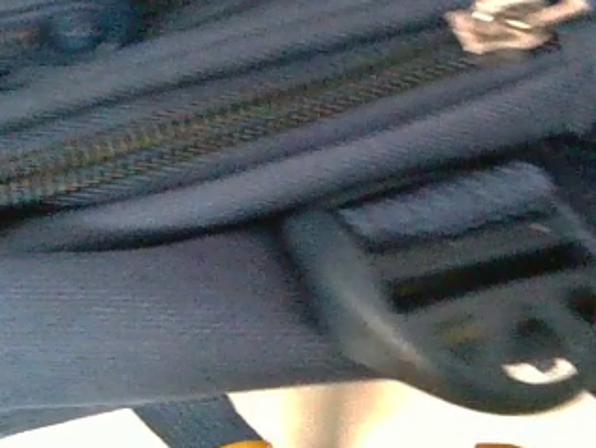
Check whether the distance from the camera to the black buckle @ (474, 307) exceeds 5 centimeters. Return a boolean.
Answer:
True
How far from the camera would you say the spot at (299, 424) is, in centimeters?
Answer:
Approx. 20.3 centimeters
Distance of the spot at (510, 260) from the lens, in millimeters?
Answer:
Approx. 80 millimeters
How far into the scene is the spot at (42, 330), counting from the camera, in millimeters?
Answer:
Approx. 85 millimeters
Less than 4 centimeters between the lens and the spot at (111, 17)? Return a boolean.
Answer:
False
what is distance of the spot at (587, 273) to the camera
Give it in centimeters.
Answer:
Approx. 7.8 centimeters
